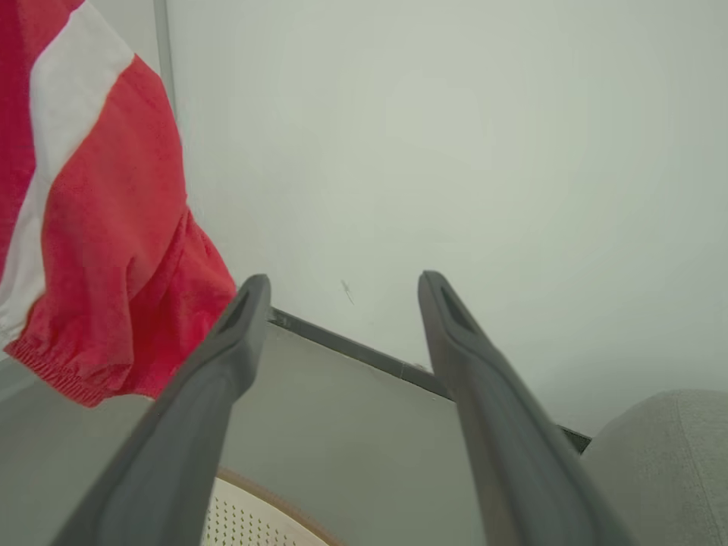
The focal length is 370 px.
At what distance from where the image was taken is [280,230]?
33.59 inches

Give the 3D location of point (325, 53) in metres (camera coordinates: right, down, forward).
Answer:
(-0.071, -0.395, 0.691)

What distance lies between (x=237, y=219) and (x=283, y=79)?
326mm

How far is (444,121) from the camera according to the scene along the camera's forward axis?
64.5 cm

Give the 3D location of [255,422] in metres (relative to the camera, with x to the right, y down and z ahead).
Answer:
(-0.232, 0.316, 0.761)

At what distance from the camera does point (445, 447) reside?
30.45 inches

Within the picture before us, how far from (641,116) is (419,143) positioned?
0.307 meters

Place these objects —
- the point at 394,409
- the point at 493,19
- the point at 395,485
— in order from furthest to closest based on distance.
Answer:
1. the point at 394,409
2. the point at 395,485
3. the point at 493,19

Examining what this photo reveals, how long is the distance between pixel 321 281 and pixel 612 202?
54.6cm

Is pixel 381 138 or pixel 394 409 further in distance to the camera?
pixel 394 409

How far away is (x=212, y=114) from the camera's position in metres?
0.832

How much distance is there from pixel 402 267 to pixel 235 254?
440mm

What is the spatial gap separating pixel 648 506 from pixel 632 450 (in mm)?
85

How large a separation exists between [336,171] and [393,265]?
22.0cm

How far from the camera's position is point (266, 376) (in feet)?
2.896

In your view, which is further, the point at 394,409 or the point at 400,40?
the point at 394,409

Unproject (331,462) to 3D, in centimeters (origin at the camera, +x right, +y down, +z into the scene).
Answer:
(-6.2, 36.6, 70.1)

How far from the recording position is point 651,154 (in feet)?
1.796

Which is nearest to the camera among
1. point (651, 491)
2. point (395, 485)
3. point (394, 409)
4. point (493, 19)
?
point (651, 491)

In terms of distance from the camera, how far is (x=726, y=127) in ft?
1.653

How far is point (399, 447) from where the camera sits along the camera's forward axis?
0.757 meters

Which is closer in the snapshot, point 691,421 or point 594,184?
point 691,421

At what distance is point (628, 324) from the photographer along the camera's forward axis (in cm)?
62.9
